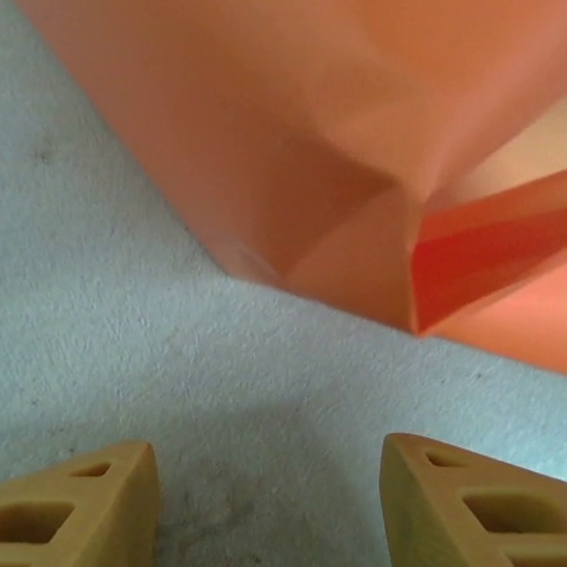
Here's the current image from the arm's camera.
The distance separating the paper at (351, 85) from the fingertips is 2.8 in.
